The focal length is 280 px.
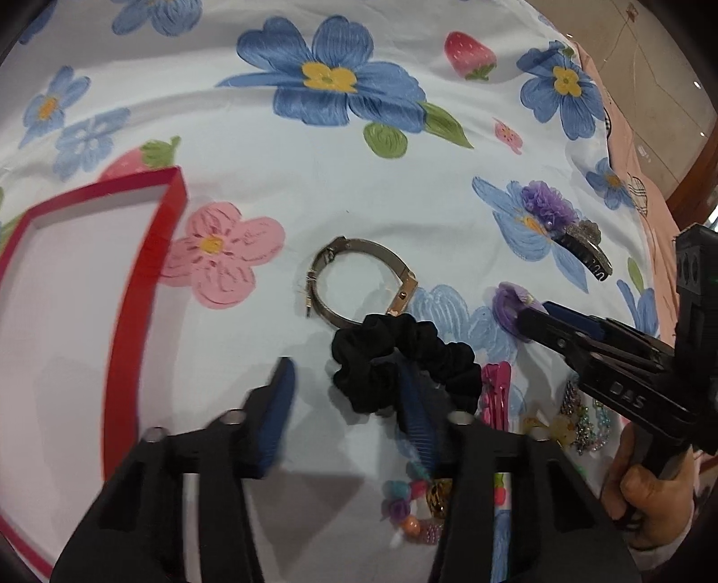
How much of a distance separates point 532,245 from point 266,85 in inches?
13.22

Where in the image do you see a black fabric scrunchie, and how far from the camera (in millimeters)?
(418, 354), 127 millimeters

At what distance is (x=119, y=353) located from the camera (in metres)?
0.092

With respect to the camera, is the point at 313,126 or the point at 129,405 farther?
the point at 313,126

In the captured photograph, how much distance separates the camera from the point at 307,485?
103 mm

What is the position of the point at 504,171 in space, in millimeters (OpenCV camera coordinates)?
(213, -167, 302)

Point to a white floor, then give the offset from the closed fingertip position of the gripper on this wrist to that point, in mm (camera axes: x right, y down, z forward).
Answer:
[202,348], offset (-73, -7, -5)

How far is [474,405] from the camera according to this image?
13.2 cm

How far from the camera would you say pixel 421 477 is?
0.113 metres

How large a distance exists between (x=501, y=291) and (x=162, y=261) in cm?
22.2

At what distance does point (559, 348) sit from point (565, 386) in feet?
0.228

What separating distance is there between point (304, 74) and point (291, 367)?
1.188 feet

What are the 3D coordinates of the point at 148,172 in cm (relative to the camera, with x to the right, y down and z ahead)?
(-14.3, -8.8, 14.8)

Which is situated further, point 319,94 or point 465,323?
point 319,94

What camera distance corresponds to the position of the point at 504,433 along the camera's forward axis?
65mm

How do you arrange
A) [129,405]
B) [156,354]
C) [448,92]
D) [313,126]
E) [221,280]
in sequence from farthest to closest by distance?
[448,92]
[313,126]
[221,280]
[156,354]
[129,405]

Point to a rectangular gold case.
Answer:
(359,278)

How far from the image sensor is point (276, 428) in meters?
0.080

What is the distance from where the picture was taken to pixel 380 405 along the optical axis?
11.2 centimetres

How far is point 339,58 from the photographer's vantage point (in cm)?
29.3
